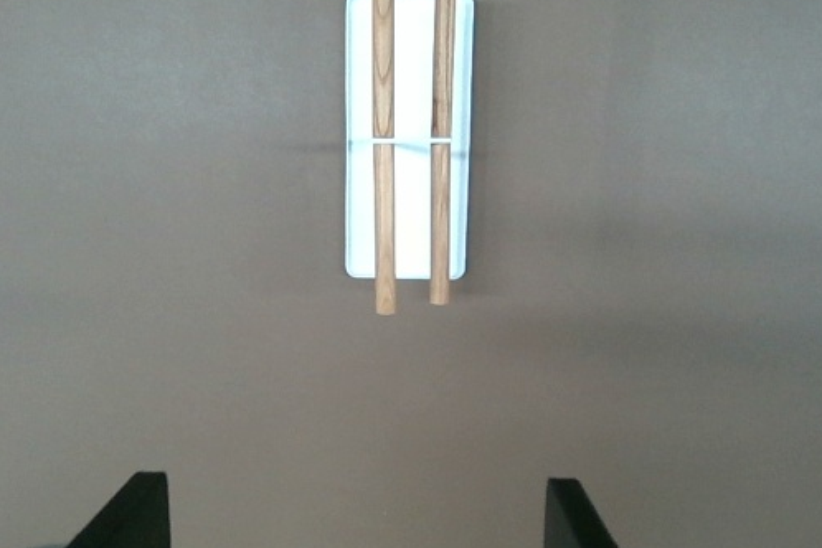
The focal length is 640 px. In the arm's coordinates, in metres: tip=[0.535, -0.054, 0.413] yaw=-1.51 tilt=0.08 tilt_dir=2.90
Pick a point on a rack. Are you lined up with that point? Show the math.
Rack: pixel (410, 118)
Going straight down, the gripper lands at: (393, 293)
Offset right in the picture ≈ 0.013 m
Offset up in the picture ≈ 0.128 m
Picture right, in the arm's axes = (cos(yaw), sin(yaw)) = (cos(-1.51), sin(-1.51)) = (0.061, -0.998)
Picture up, in the arm's axes = (-sin(yaw), cos(yaw)) = (0.998, 0.061)
Move = offset right × picture right + offset up × picture up = 0.013 × (0.061, -0.998) + 0.128 × (0.998, 0.061) = (0.129, -0.005) m
Goal = tip + move = (0.535, -0.054) + (0.129, -0.005) = (0.664, -0.059) m
Distance to move = √(0.129² + (-0.005)²) = 0.129 m
Lined up (within 0.02 m)? 0.129 ≥ 0.02, so no
